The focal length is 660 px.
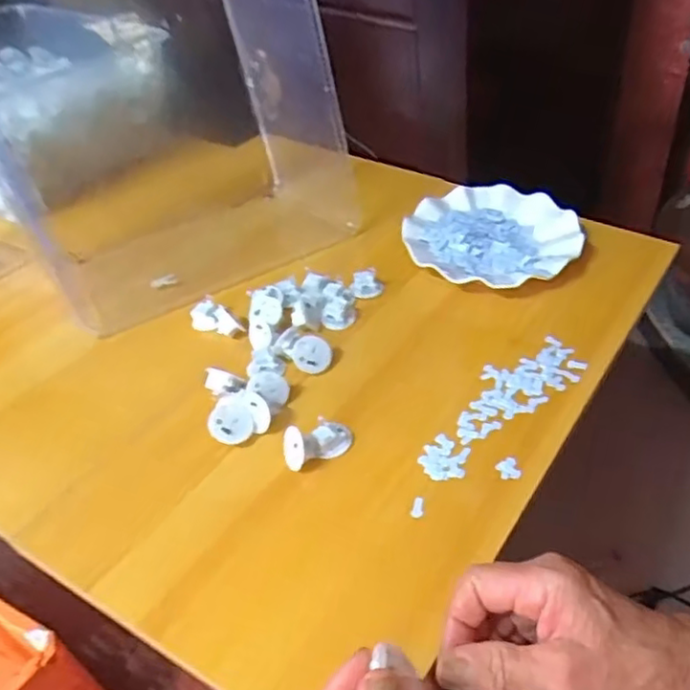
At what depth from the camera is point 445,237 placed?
693 mm

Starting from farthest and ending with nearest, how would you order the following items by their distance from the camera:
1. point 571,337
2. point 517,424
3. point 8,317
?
point 8,317, point 571,337, point 517,424

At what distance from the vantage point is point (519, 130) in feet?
4.38

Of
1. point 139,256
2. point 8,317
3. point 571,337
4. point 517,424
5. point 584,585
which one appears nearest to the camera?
point 584,585

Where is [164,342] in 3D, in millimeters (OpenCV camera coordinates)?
(-162, 0, 645)

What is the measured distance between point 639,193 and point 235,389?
115.1cm

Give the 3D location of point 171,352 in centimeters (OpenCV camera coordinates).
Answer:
(-15.3, 0.9, 63.4)

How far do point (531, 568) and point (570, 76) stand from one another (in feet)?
3.63

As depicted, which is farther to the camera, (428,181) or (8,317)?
(428,181)

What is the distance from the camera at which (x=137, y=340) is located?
2.140 feet

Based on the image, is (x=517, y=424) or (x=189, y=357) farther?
(x=189, y=357)

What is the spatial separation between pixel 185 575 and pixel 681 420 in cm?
101.7

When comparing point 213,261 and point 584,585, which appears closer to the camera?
point 584,585

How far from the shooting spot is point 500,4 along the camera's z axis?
1034 millimetres

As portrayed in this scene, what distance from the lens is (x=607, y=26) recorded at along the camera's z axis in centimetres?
103.6

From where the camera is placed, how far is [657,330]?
4.074 feet

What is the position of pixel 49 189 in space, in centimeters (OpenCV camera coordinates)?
(-35.1, -18.7, 88.3)

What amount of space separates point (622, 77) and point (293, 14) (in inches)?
25.12

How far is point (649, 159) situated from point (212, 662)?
1249mm

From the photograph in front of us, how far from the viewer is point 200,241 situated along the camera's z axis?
80.7cm

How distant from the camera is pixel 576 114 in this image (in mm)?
1273

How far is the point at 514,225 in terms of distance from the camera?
2.370ft

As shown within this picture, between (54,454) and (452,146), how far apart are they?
77.6 cm
